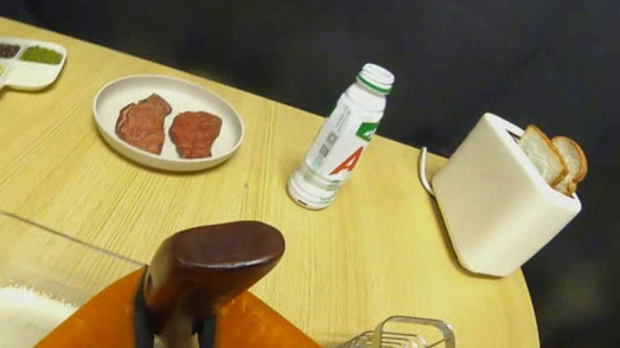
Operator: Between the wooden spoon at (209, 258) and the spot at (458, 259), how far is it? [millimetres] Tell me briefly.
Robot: approx 473 mm
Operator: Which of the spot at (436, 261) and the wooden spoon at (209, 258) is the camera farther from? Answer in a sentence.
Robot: It would be the spot at (436, 261).
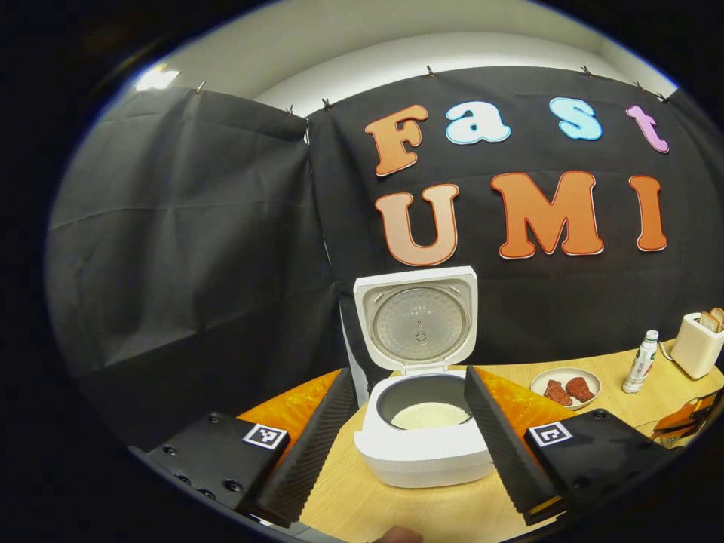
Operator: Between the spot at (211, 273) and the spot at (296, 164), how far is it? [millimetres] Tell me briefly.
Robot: approx 721 mm
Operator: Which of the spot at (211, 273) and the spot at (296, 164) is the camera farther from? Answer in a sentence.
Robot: It would be the spot at (296, 164).
